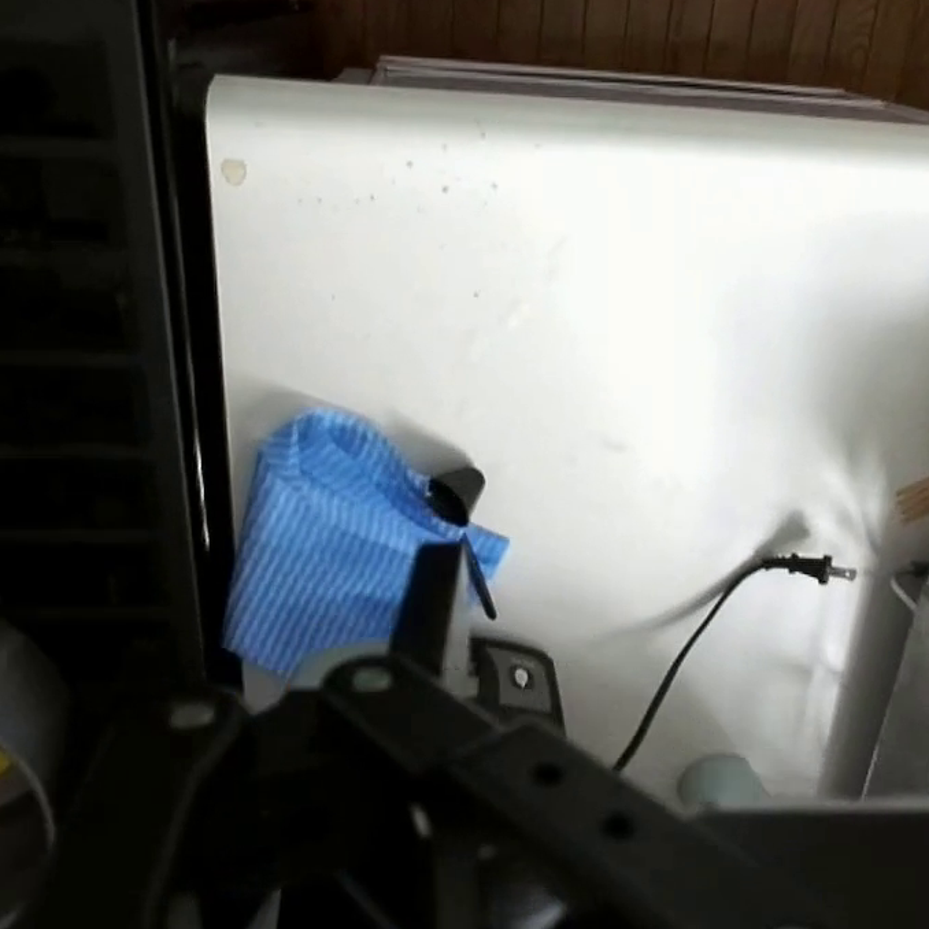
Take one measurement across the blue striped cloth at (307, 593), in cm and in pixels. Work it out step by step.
True size ≈ 14.9 cm
Edges: (248, 662), (414, 470)
Apparent size = √((414 - 248)² + (662 - 470)²) = 254 px
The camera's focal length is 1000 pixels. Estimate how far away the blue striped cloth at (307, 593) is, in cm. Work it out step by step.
Distance = focal length × true size / apparent size = 1000 × 14.9 / 254 = 58.7 cm
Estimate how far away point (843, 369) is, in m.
0.583
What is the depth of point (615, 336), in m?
0.551
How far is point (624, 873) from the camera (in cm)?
8.1
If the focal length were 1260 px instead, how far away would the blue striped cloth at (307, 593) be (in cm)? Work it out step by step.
Distance = focal length × true size / apparent size = 1260 × 14.9 / 254 = 73.9 cm
